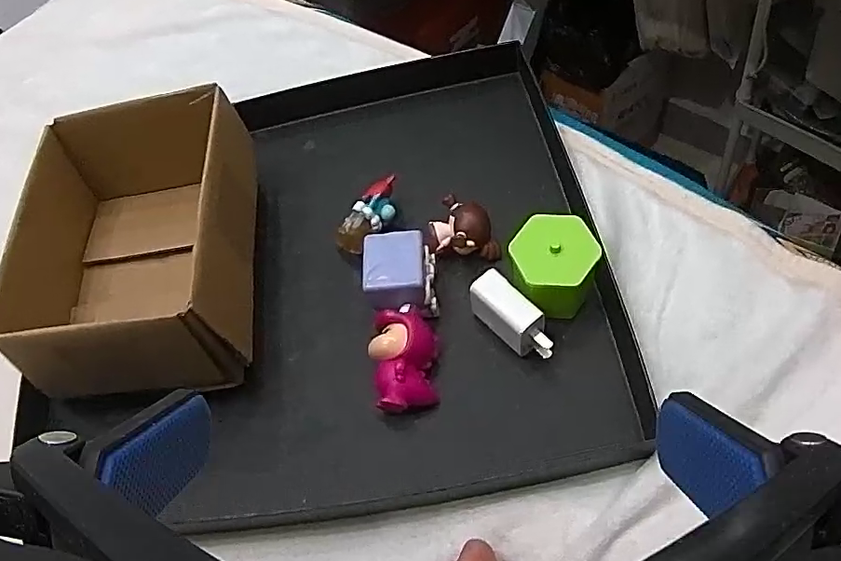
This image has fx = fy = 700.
If the arm's fingers were set just wide enough for the purple block toy near x=393, y=271, would they be too wide for the cardboard box near x=124, y=275?
(A) no
(B) yes
-> (A)
If the cardboard box near x=124, y=275 rested centered on top of the purple block toy near x=393, y=271, would it hide the purple block toy near x=393, y=271 from a camera looking straight down?
(A) yes
(B) no
-> (A)
A hand reaching in from which edge of the photo is less likely to knock the cardboard box near x=124, y=275, left or right?
(A) left
(B) right
-> (B)
Which half of the photo would you search to find the green hexagonal container near x=553, y=254, left or right?
(A) left
(B) right
-> (B)
